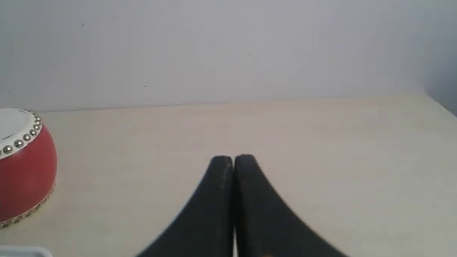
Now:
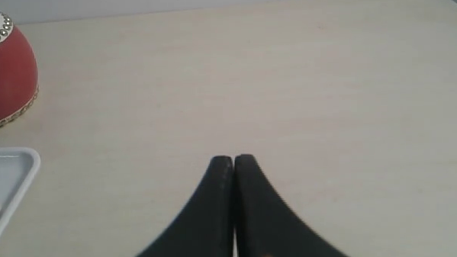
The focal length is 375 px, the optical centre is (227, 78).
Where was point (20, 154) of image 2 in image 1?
[33, 255]
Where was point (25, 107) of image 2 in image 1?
[42, 202]
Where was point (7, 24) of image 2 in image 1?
[37, 124]
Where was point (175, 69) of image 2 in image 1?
[186, 167]
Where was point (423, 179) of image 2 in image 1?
out of view
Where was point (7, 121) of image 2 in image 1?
[23, 216]
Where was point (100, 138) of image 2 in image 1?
[110, 241]
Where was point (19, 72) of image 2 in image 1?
[42, 169]
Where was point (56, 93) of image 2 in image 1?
[71, 188]
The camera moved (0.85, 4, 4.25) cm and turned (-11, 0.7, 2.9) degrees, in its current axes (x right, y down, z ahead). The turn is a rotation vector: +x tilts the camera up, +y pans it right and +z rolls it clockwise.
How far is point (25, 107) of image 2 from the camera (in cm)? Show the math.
Same point in image 1: (42, 202)
Lens distortion: small
With the camera's turn undone = (42, 202) rotated by (11, -0.7, -2.9) degrees = (49, 135)
Parallax in y = 135 − 107 = 28 px
Pixels from centre = 135 − 78 = 57 px
Depth = (focal length × move down − pixels from centre × move ahead) / parallax = (375 × 4 − 57 × 4.25) / 28 = (1500 − 242.25) / 28 = 1257.75 / 28 = 44.9 cm
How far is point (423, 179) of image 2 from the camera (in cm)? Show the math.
Same point in image 1: out of view, so can't triangulate
Depth by eye ≈ 34.2 cm
